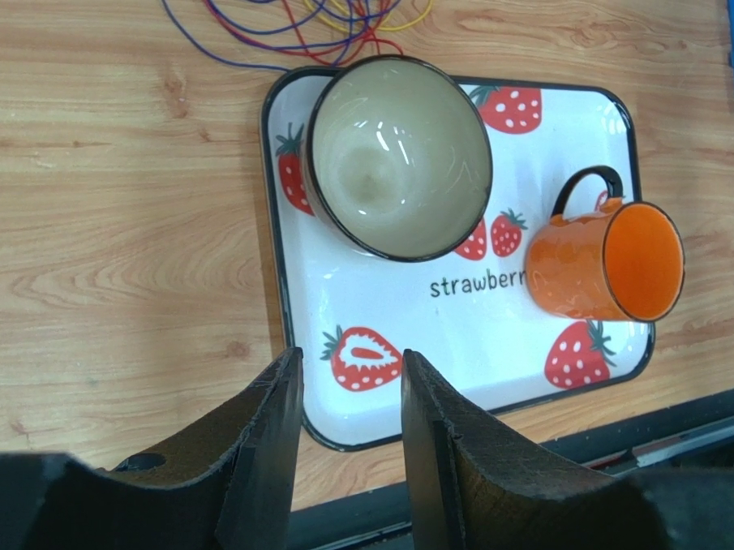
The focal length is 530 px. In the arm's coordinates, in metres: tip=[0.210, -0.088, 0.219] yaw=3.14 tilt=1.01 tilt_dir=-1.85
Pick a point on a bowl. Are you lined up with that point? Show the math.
Bowl: at (396, 163)
Where the gripper would land if it went straight down: (222, 346)
Gap right in the picture: about 0.116 m
Gap up in the picture: about 0.132 m
Picture right, in the arm's axes = (cos(yaw), sin(yaw)) = (cos(3.14), sin(3.14)) = (-1.000, 0.002)
Picture up, in the arm's axes = (-sin(yaw), cos(yaw)) = (-0.002, -1.000)
Move = gap right * picture right + gap up * picture up = 0.116 * (-1.000, 0.002) + 0.132 * (-0.002, -1.000) = (-0.116, -0.132) m
New position = tip + move = (0.210, -0.088) + (-0.116, -0.132) = (0.094, -0.220) m
Length of the move = sqrt((-0.116)^2 + (-0.132)^2) = 0.176 m
Lined up (within 0.02 m)? 0.176 >= 0.02, so no
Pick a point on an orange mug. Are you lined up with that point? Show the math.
Orange mug: at (626, 260)
Where the gripper would land if it went straight down: (222, 346)
Gap right in the picture: about 0.313 m
Gap up in the picture: about 0.070 m
Picture right, in the arm's axes = (cos(yaw), sin(yaw)) = (cos(3.14), sin(3.14)) = (-1.000, 0.002)
Picture up, in the arm's axes = (-sin(yaw), cos(yaw)) = (-0.002, -1.000)
Move = gap right * picture right + gap up * picture up = 0.313 * (-1.000, 0.002) + 0.070 * (-0.002, -1.000) = (-0.313, -0.069) m
New position = tip + move = (0.210, -0.088) + (-0.313, -0.069) = (-0.103, -0.157) m
Length of the move = sqrt((-0.313)^2 + (-0.069)^2) = 0.321 m
Lined up (within 0.02 m)? 0.321 >= 0.02, so no
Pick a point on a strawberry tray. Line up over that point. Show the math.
Strawberry tray: at (446, 307)
Where the gripper would land if it went straight down: (222, 346)
Gap right in the picture: about 0.172 m
Gap up in the picture: about 0.031 m
Picture right, in the arm's axes = (cos(yaw), sin(yaw)) = (cos(3.14), sin(3.14)) = (-1.000, 0.002)
Picture up, in the arm's axes = (-sin(yaw), cos(yaw)) = (-0.002, -1.000)
Move = gap right * picture right + gap up * picture up = 0.172 * (-1.000, 0.002) + 0.031 * (-0.002, -1.000) = (-0.172, -0.031) m
New position = tip + move = (0.210, -0.088) + (-0.172, -0.031) = (0.038, -0.119) m
Length of the move = sqrt((-0.172)^2 + (-0.031)^2) = 0.175 m
Already lined up (within 0.02 m)? 0.175 >= 0.02, so no
